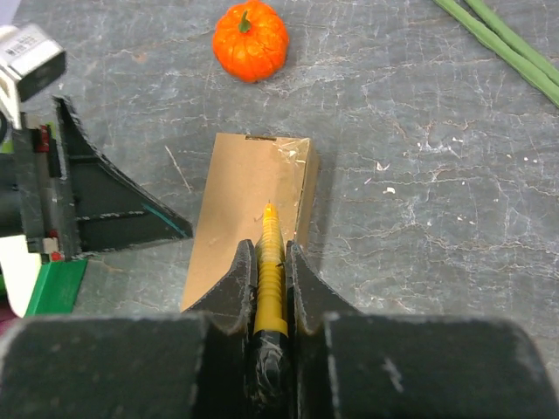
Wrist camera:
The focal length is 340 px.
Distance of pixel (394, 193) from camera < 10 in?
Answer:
Nope.
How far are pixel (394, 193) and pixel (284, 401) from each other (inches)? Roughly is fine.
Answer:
Estimated: 11 in.
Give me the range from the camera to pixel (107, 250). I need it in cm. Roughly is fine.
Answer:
It's roughly 22 cm from the lens.
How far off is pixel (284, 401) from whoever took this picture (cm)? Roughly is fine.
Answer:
It's roughly 8 cm from the lens.
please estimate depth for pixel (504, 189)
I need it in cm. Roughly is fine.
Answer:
Approximately 30 cm.
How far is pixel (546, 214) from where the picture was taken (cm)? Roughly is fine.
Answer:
That's 29 cm.
